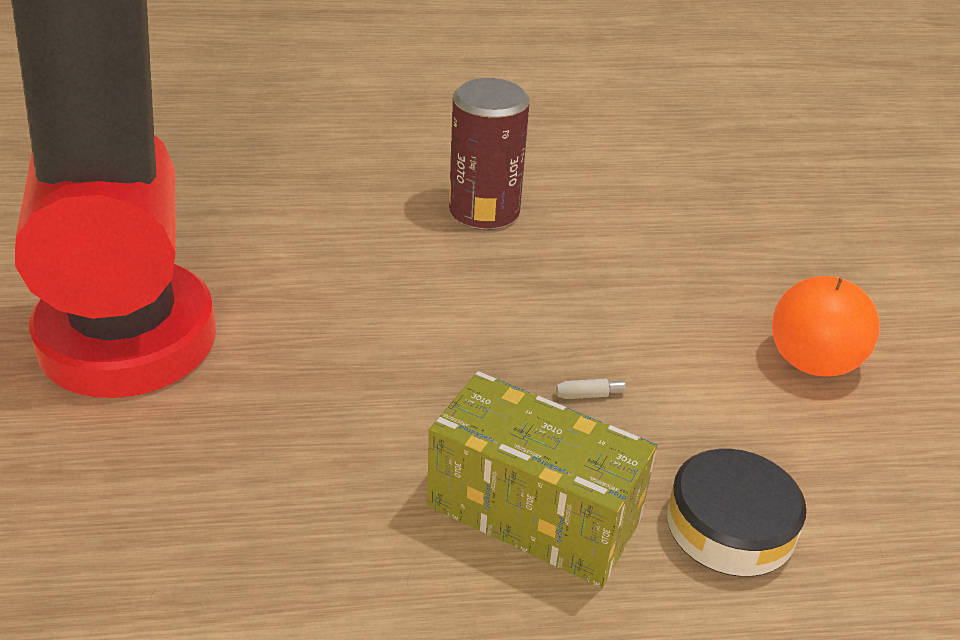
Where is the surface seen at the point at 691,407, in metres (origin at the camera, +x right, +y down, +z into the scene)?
(0.158, 0.066, 0.775)

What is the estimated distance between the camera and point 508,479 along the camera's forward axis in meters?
0.631

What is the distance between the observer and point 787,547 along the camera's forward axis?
0.647 metres

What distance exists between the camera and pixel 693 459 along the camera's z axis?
27.01 inches

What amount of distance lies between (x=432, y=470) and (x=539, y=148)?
488mm

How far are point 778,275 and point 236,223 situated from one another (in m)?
0.484

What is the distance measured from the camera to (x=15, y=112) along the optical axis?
106.4 cm

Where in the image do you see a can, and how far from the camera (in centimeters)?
(736, 512), 65.3 centimeters

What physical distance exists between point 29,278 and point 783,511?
512mm

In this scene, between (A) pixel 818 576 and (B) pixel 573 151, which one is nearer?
(A) pixel 818 576

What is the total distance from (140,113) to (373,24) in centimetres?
65.5

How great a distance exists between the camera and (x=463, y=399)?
66.3 centimetres

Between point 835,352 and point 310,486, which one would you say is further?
point 835,352

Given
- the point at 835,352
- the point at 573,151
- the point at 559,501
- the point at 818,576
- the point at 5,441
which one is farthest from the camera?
the point at 573,151

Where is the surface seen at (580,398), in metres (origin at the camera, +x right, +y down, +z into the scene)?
(0.075, 0.059, 0.777)

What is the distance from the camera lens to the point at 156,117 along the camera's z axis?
107.0 centimetres

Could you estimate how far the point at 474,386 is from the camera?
2.208 feet

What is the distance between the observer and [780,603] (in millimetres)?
643
